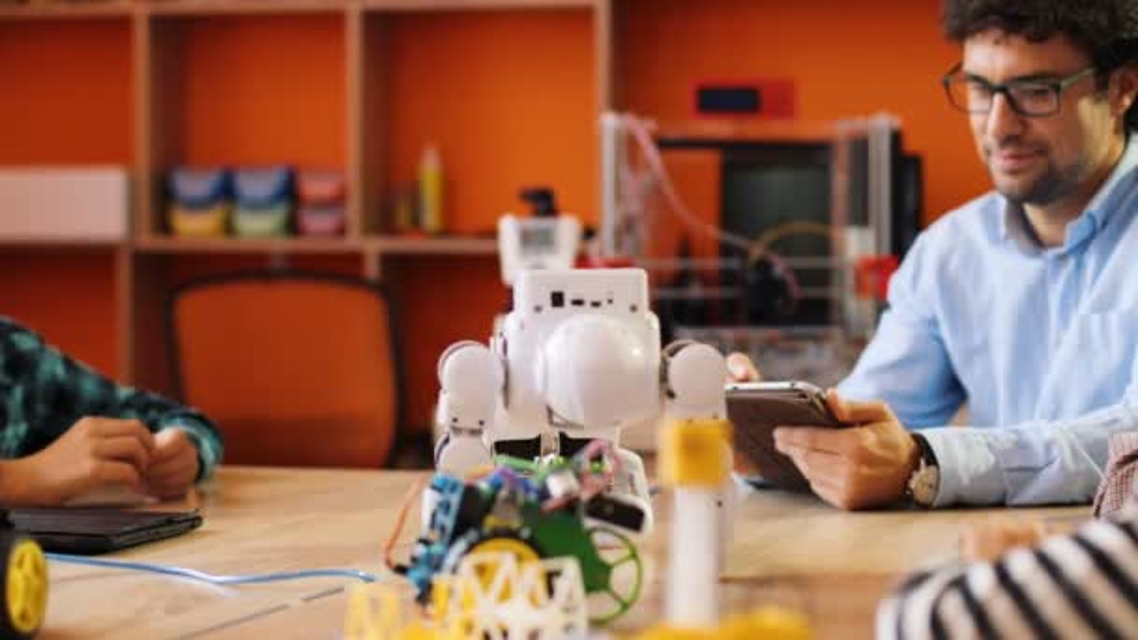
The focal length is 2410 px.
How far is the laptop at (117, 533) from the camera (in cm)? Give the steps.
Endpoints: (9, 520), (203, 520)
True size: about 19.6 cm
Size in pixels = 203 - 9 = 194 px
Depth = focal length * true size / size in pixels = 2410 * 19.6 / 194 = 243.5 cm
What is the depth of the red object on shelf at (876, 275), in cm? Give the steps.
Endpoints: (876, 255), (876, 301)
True size: about 7.3 cm
Size in pixels = 301 - 255 = 46 px
Depth = focal length * true size / size in pixels = 2410 * 7.3 / 46 = 382.5 cm
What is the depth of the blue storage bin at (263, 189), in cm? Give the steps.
Endpoints: (232, 186), (294, 186)
True size: about 12.0 cm
Size in pixels = 294 - 232 = 62 px
Depth = focal length * true size / size in pixels = 2410 * 12.0 / 62 = 466.5 cm
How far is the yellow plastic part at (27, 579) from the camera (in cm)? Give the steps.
Endpoints: (24, 535), (24, 639)
True size: about 8.7 cm
Size in pixels = 639 - 535 = 104 px
Depth = focal length * true size / size in pixels = 2410 * 8.7 / 104 = 201.6 cm
